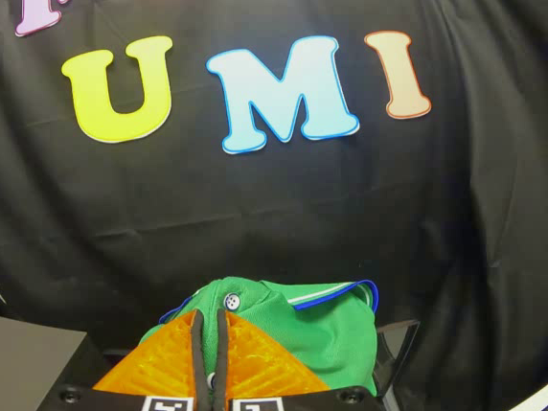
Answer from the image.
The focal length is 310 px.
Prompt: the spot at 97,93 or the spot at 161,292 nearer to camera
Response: the spot at 97,93

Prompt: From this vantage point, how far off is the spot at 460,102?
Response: about 77.0 cm

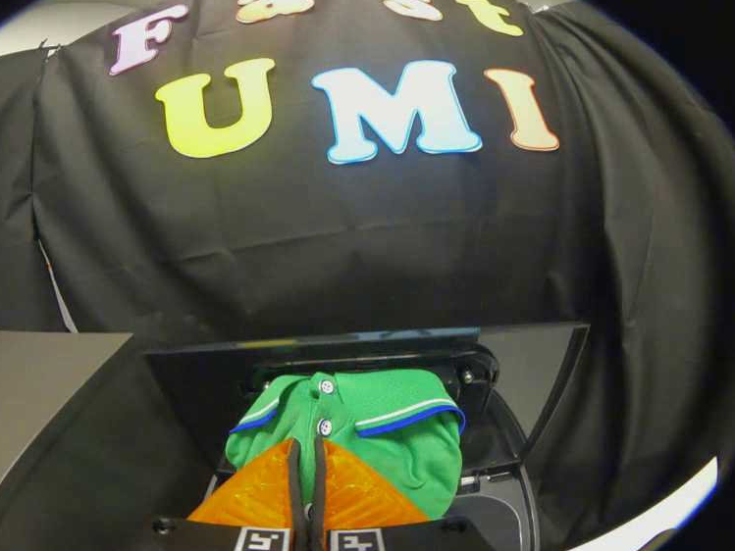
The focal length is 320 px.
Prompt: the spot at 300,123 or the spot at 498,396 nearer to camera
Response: the spot at 498,396

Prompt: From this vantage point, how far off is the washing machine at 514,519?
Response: about 21.3 cm

